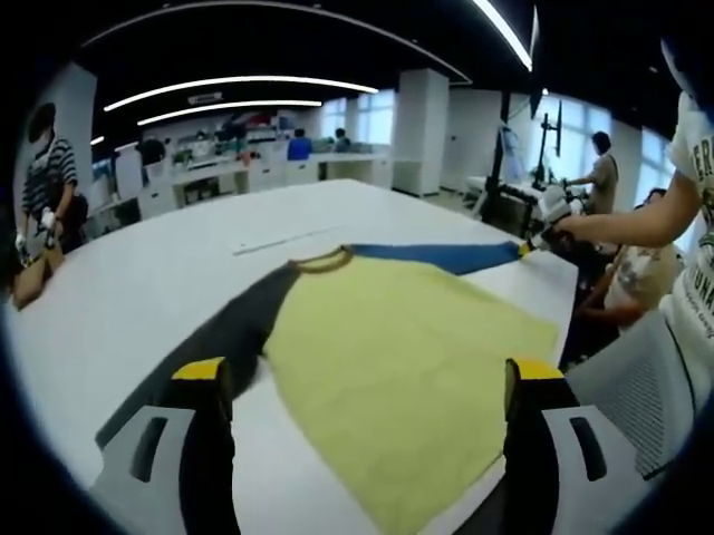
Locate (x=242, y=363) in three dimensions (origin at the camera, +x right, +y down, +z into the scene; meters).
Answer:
(-0.142, 0.116, 0.226)

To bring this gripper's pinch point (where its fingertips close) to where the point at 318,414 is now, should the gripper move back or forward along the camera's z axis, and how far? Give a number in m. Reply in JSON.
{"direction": "forward", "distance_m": 0.066}

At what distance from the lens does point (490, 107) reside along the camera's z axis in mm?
3569

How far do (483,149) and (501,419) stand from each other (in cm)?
503.5

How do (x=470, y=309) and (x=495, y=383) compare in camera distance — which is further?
(x=470, y=309)

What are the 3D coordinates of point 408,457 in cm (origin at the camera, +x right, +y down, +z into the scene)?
(3.7, 17.1, 15.3)

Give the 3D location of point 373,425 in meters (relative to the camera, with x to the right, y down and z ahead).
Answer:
(0.006, 0.152, 0.184)

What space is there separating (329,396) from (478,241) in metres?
0.548

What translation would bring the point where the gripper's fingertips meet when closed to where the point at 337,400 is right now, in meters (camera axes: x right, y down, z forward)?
(-0.027, 0.087, 0.082)

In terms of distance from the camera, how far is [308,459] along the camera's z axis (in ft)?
0.484

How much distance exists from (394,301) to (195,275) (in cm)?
37.5

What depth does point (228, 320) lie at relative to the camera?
0.933 feet

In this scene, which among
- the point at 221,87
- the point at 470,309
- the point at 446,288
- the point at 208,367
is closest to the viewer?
the point at 208,367

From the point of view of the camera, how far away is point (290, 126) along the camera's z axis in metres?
4.688

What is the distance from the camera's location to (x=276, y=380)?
219mm

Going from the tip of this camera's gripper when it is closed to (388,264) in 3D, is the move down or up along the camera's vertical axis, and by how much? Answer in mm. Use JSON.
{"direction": "up", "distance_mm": 46}

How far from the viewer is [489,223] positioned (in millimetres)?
923

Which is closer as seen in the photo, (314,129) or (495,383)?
(495,383)

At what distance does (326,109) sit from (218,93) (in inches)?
121.72

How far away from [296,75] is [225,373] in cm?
577.6

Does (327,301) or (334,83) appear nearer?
(327,301)

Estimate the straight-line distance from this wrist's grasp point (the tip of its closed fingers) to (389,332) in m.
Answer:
0.179

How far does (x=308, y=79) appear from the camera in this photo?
13.211 ft

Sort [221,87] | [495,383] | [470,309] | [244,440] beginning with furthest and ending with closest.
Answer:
[221,87] > [470,309] > [495,383] > [244,440]

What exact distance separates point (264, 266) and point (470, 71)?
17.318 feet

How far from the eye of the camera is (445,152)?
4.647 metres

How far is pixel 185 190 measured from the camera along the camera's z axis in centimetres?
342.7
